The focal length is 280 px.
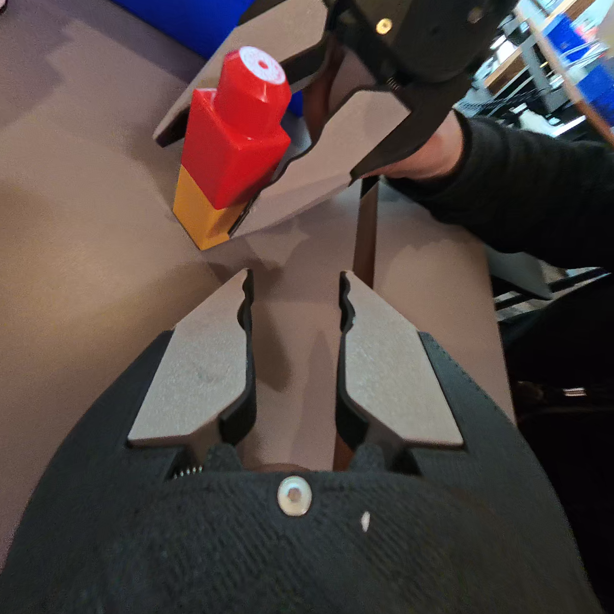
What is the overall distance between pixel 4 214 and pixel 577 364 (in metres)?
0.498

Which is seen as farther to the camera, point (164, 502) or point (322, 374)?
point (322, 374)

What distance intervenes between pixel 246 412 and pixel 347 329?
0.144 feet

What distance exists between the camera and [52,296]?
0.127m

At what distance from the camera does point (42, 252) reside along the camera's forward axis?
130mm

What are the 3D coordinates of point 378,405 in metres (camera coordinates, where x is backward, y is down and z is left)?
(-0.071, 0.024, -0.018)

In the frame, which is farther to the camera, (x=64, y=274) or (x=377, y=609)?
(x=64, y=274)

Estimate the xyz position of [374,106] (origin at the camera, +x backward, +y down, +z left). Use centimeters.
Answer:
(-13.0, -9.4, -3.1)

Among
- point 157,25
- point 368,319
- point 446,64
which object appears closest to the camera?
point 368,319

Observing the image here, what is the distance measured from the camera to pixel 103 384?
125mm

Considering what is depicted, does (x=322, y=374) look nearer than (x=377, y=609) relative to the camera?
No

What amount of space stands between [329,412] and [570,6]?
186.66 inches

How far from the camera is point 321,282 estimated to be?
20.5 cm

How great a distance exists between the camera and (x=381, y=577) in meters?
0.043

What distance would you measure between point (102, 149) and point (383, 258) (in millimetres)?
213

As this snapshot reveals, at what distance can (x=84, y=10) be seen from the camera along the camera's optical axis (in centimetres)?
18.9

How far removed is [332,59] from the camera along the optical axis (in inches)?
6.00

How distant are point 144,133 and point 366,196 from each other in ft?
0.668

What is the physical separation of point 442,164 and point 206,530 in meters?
0.275

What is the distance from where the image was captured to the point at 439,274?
279 millimetres

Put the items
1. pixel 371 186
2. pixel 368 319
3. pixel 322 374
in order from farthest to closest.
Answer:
pixel 371 186, pixel 322 374, pixel 368 319

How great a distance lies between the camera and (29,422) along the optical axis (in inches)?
4.32

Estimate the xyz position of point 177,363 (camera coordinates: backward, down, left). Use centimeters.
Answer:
(-8.0, 1.6, 3.7)
